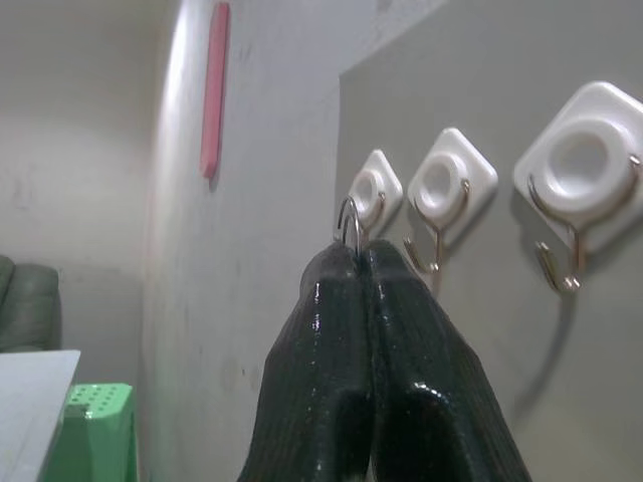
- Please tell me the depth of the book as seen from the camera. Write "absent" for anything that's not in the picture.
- absent
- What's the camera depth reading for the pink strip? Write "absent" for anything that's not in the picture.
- Approximately 65.1 centimeters.
